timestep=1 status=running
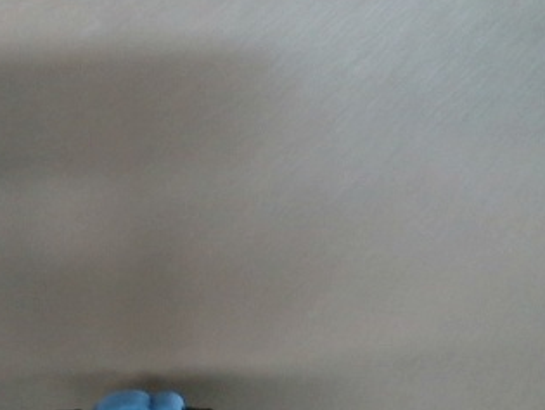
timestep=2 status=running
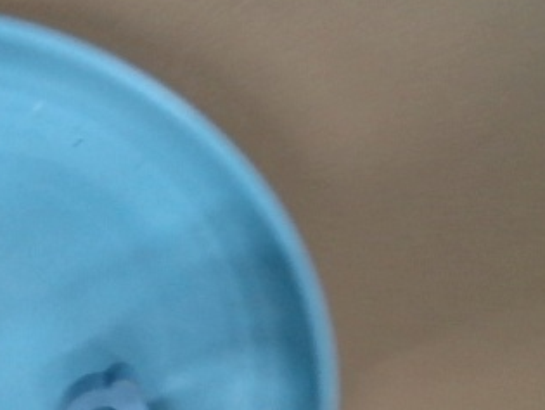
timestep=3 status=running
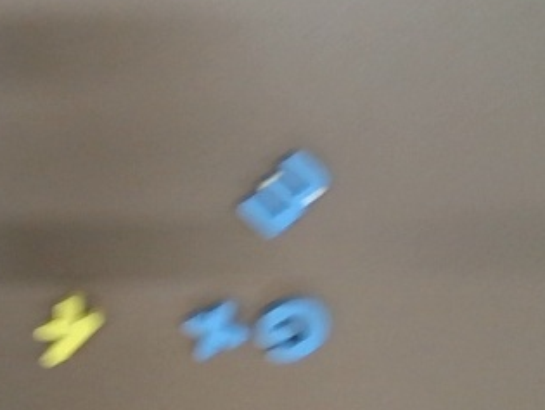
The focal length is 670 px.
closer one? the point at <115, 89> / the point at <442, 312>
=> point at <115, 89>
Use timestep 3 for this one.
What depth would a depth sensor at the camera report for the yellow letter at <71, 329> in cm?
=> 32.2
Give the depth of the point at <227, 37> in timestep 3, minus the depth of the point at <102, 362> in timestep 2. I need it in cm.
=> 11.7
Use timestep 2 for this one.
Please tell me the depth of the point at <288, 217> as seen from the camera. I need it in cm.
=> 18.8
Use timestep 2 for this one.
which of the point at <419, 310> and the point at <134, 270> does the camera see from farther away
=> point at <419, 310>
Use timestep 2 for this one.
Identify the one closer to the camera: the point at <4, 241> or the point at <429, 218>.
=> point at <4, 241>
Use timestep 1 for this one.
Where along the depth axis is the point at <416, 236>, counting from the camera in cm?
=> 16.7
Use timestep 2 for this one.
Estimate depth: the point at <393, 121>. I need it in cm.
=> 18.8
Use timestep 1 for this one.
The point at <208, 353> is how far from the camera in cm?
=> 16.7
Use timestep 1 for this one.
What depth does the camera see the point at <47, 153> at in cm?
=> 15.3
